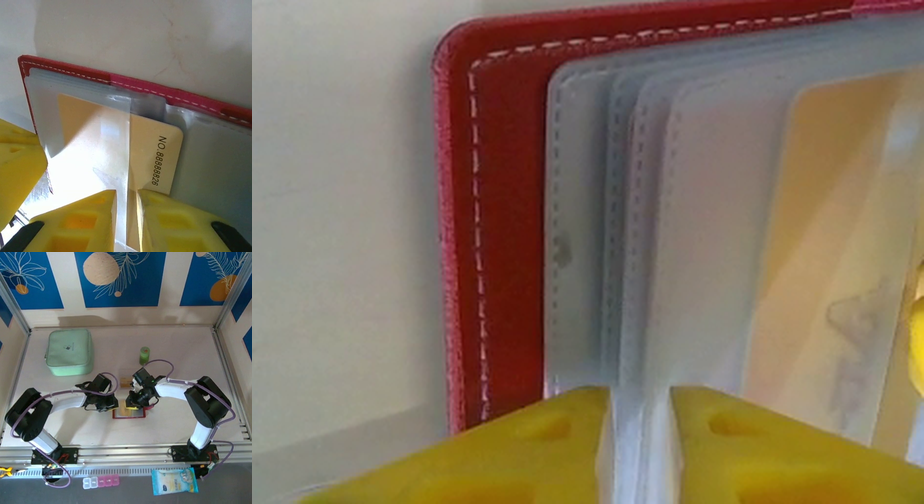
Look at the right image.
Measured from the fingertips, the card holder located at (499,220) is 3.2 centimetres away.
